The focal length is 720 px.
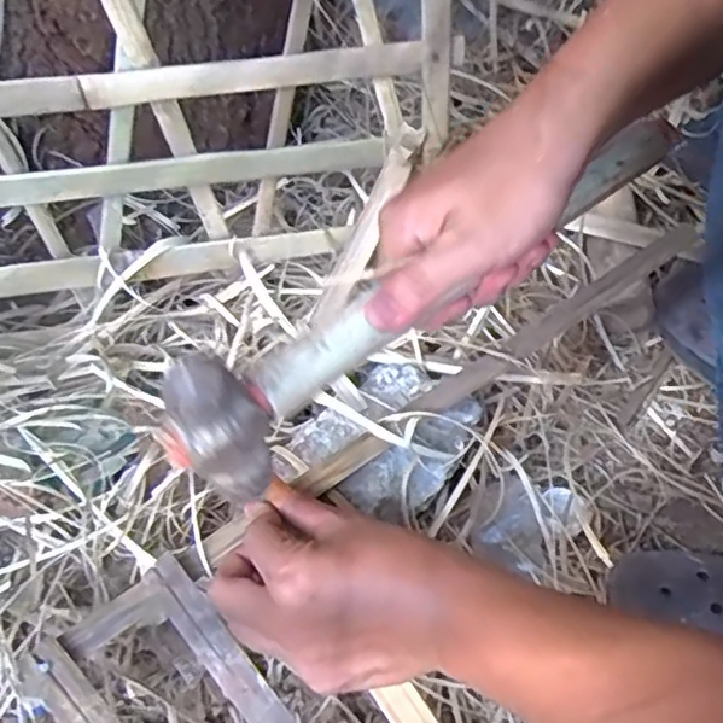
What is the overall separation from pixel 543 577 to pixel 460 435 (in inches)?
3.92

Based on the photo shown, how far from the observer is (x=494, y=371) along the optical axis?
1.510ft

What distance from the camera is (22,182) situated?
45.7 centimetres

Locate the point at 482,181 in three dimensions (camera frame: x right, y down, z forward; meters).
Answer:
(0.050, -0.074, 0.294)

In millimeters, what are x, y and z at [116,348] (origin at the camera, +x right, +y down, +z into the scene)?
(-169, -9, 494)

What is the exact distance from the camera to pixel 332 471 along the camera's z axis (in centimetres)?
41.7

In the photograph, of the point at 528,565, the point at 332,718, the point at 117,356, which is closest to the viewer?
the point at 332,718

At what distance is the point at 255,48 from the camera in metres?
0.59

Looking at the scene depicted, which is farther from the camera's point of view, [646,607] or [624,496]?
[624,496]

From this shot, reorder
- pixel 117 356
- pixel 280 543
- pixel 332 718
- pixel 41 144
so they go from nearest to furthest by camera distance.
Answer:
pixel 280 543
pixel 332 718
pixel 117 356
pixel 41 144

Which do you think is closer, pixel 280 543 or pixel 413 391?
pixel 280 543

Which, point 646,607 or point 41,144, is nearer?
point 646,607

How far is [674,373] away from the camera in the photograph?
571 mm

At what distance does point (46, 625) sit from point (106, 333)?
0.20 metres

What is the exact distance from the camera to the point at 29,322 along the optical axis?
0.55 meters

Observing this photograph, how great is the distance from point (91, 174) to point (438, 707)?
15.19 inches

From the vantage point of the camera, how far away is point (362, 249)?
50.3 centimetres

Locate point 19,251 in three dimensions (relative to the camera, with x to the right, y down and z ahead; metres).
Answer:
(-0.284, -0.091, 0.594)

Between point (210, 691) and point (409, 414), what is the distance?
19.3 cm

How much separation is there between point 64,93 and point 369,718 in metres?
0.41

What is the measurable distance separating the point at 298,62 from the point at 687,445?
0.39m

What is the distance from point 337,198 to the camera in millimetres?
600

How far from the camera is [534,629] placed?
275 millimetres
